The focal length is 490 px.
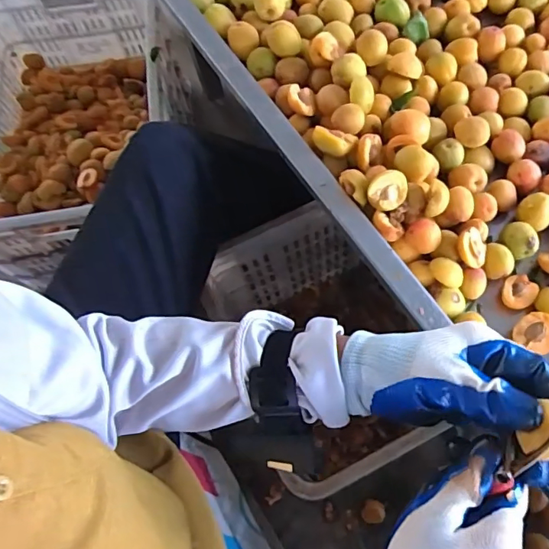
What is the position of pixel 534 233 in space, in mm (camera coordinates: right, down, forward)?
(273, -43, 482)

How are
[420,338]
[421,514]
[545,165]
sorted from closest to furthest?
[421,514] → [420,338] → [545,165]

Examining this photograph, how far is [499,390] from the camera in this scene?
28.7 centimetres

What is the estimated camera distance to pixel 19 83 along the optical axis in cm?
109.2

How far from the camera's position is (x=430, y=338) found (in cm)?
32.9

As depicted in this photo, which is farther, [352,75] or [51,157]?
[51,157]

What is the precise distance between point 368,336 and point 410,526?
0.129 m

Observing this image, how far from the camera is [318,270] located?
2.820ft

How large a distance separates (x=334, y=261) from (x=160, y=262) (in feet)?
1.223

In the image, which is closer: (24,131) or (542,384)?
(542,384)

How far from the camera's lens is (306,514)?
0.797m

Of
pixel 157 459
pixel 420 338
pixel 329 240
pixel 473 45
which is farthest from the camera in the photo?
pixel 329 240

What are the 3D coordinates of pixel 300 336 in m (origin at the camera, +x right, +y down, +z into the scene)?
(0.021, 0.048, 0.372)

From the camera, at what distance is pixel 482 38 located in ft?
1.950

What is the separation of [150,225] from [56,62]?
0.742 meters

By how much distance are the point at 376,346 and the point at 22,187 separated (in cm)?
80.6

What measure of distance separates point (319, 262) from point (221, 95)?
20.94 inches

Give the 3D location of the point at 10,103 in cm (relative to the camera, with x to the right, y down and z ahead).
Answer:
(-51.5, -33.6, 104.2)

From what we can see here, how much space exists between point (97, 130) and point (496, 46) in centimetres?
68.5

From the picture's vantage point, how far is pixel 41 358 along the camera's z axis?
0.339 m

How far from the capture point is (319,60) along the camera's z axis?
0.582 metres

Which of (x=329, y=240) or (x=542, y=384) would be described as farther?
(x=329, y=240)

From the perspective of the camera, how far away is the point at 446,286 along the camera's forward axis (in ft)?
1.533
